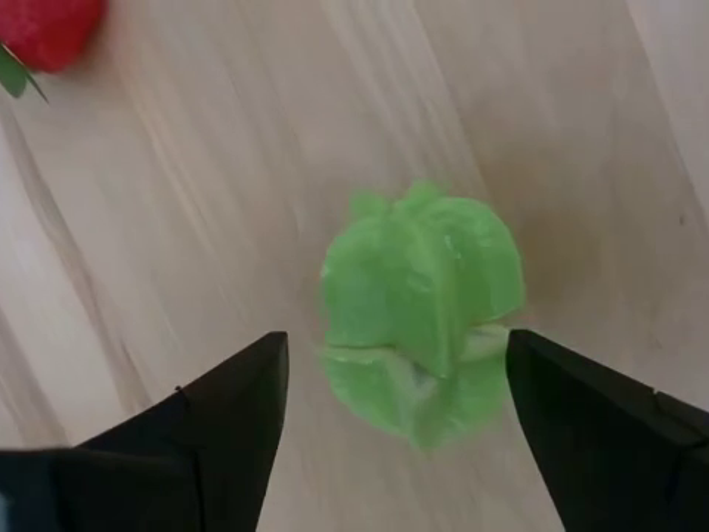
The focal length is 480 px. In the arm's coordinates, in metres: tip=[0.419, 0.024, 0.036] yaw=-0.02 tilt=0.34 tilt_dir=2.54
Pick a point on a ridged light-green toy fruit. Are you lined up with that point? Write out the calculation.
Ridged light-green toy fruit: at (423, 268)
Spot straight below the gripper: (396, 350)
Error right in the image ≈ 0.006 m
Error up in the image ≈ 0.019 m
Image right, in the arm's axes = (cos(yaw), sin(yaw)) = (cos(-0.02), sin(-0.02)) = (1.000, -0.020)
Image up, in the arm's axes = (-sin(yaw), cos(yaw)) = (0.020, 1.000)
Move = error right * image right + error up * image up = 0.006 * (1.000, -0.020) + 0.019 * (0.020, 1.000) = (0.006, 0.019) m
New position = tip + move = (0.419, 0.024) + (0.006, 0.019) = (0.425, 0.043) m
Length of the move = sqrt(0.006^2 + 0.019^2) = 0.01992 m
Lined up (within 0.02 m)? 0.01992 < 0.02, so yes
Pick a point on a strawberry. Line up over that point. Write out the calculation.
Strawberry: at (34, 39)
Spot straight below the gripper: (396, 350)
Error right in the image ≈ -0.110 m
Error up in the image ≈ 0.079 m
Image right, in the arm's axes = (cos(yaw), sin(yaw)) = (cos(-0.02), sin(-0.02)) = (1.000, -0.020)
Image up, in the arm's axes = (-sin(yaw), cos(yaw)) = (0.020, 1.000)
Move = error right * image right + error up * image up = -0.110 * (1.000, -0.020) + 0.079 * (0.020, 1.000) = (-0.108, 0.081) m
New position = tip + move = (0.419, 0.024) + (-0.108, 0.081) = (0.311, 0.105) m
Length of the move = sqrt((-0.108)^2 + 0.081^2) = 0.135 m
Lined up before the move (within 0.02 m)? 0.135 >= 0.02, so no
